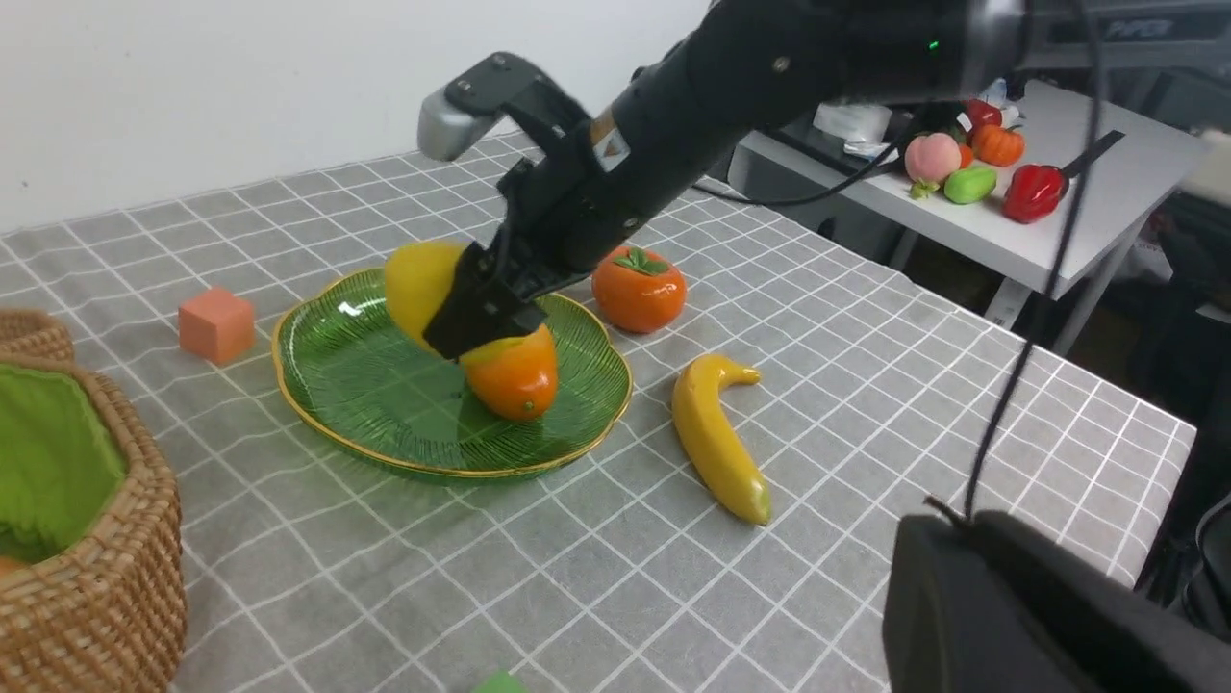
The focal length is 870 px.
1. Would moving the banana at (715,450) leftward in the camera view bring it horizontally closer to the persimmon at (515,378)? Return JSON.
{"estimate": "yes"}
2. If I'm looking into the lens and want the persimmon moved next to the banana, do I move it to my left or right? Return JSON.
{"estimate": "left"}
